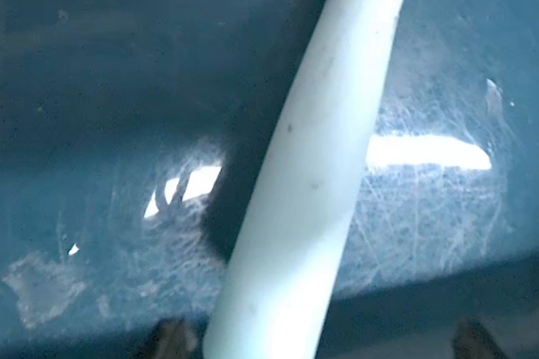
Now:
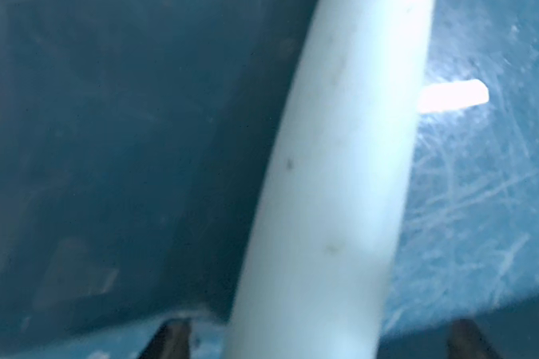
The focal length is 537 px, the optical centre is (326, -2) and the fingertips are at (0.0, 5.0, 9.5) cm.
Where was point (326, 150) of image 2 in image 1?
[315, 120]
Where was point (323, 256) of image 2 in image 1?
[308, 190]
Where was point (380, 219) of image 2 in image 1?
[350, 168]
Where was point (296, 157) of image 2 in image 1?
[295, 123]
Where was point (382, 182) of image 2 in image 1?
[353, 143]
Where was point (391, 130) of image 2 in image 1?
[361, 110]
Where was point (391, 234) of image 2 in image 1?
[356, 180]
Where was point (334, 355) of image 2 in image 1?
[311, 258]
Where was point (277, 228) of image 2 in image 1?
[278, 170]
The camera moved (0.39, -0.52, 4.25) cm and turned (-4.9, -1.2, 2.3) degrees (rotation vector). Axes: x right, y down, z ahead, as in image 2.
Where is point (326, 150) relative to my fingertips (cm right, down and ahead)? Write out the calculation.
Match in image 1: (315, 120)
Lens distortion: small
With the camera's turn undone = (315, 120) rotated by (4.9, 1.2, -2.3) degrees = (330, 73)
Parallax in y = 73 - 150 = -77 px
Pixels from centre = 73 - (-2) = 75 px
Depth = (focal length · move down - pixels from centre · move ahead) / parallax = (537 · (-0.52) - 75 · 4.25) / (-77) = (-279.24 - 318.75) / (-77) = -597.99 / (-77) = 7.8 cm
Right of the camera = (x - centre x) · depth / focal length = (326 - 326) · 7.8 / 537 = 0.0 cm
Down from the camera = (y - centre y) · depth / focal length = (150 - (-2)) · 7.8 / 537 = 2.2 cm
Offset = (right, down, depth) - fingertips = (0.0, 2.2, 7.8) - (0.0, 5.0, 9.5) = (0.0, -2.8, -1.7) cm
Is that point where the fingertips would close? no
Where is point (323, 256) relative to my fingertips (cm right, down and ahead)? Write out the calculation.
Match in image 1: (308, 190)
Lens distortion: small
With the camera's turn undone = (308, 190) rotated by (4.9, 1.2, -2.3) degrees = (326, 140)
Parallax in y = 140 - 256 = -116 px
Pixels from centre = 140 - (-2) = 142 px
Depth = (focal length · move down - pixels from centre · move ahead) / parallax = (537 · (-0.52) - 142 · 4.25) / (-116) = (-279.24 - 603.5) / (-116) = -882.74 / (-116) = 7.6 cm
Right of the camera ≈ -0.1 cm
Down from the camera ≈ 3.4 cm
Offset = (right, down, depth) - fingertips = (-0.1, 3.4, 7.6) - (0.0, 5.0, 9.5) = (-0.1, -1.6, -1.9) cm
Is that point where the fingertips would close? no
